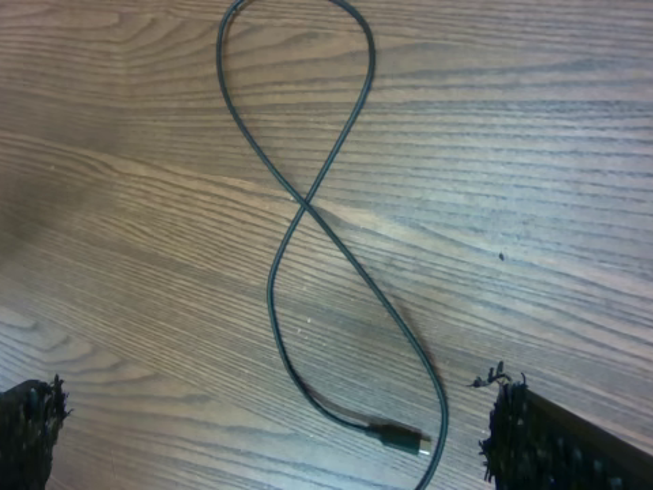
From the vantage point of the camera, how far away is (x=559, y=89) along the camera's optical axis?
11.21 inches

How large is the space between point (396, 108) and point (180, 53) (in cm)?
18.4

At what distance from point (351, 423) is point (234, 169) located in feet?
0.657

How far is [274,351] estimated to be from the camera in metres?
0.320

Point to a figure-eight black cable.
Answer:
(305, 206)

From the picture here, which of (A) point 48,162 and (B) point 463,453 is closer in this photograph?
(B) point 463,453

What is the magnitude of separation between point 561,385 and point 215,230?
25.0cm

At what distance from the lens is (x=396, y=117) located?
1.007 ft

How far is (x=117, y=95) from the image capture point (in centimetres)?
36.3

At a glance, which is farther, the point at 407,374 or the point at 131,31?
the point at 131,31

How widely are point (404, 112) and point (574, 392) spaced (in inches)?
7.96

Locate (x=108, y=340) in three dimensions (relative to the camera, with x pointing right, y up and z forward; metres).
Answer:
(-0.183, -0.081, 0.353)

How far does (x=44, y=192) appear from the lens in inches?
14.84

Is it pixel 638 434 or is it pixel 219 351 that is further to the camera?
pixel 219 351

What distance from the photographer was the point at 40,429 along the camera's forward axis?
82 mm

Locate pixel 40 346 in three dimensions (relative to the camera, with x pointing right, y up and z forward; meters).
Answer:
(-0.257, -0.091, 0.370)

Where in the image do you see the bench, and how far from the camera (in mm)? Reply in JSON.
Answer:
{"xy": [611, 162], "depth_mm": 277}

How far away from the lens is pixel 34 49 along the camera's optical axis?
0.388 m

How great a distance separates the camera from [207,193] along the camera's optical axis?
0.338m
